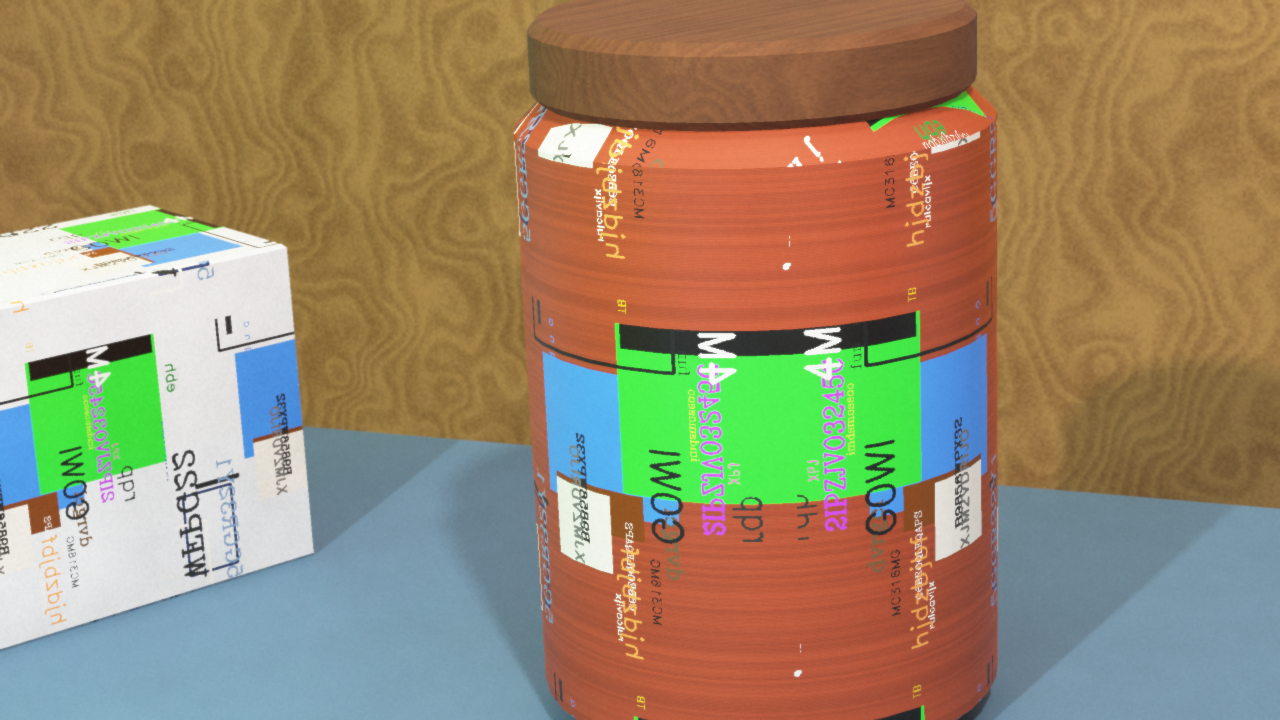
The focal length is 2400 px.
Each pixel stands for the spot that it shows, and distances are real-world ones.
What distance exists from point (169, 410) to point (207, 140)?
0.375m

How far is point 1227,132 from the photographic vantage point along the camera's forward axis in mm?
741

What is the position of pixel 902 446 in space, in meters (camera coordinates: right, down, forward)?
(0.045, 0.015, 0.415)

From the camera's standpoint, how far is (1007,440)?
2.611 feet

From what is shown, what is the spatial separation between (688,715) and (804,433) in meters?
0.057

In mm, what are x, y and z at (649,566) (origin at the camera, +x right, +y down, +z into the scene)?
(2, 36, 421)

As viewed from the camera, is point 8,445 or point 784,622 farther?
point 8,445

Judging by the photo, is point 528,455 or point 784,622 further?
point 528,455

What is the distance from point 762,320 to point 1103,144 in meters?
0.381

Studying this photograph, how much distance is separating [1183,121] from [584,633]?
1.239 ft

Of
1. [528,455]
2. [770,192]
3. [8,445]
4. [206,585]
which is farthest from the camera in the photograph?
[528,455]

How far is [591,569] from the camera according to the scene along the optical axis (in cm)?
43.0

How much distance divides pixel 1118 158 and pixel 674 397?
0.382 metres

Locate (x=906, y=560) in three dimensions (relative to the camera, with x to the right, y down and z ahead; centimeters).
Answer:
(4.7, 3.5, 42.1)

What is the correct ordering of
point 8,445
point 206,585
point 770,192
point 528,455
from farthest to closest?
point 528,455, point 206,585, point 8,445, point 770,192

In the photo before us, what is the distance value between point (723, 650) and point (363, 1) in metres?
0.467

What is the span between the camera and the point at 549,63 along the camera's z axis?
1.361 ft

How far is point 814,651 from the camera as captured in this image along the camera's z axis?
419mm

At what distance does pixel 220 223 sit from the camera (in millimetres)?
885

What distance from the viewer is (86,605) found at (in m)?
0.514

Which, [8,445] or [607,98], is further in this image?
[8,445]

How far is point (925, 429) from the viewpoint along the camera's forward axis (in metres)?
0.417

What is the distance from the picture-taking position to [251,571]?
540mm
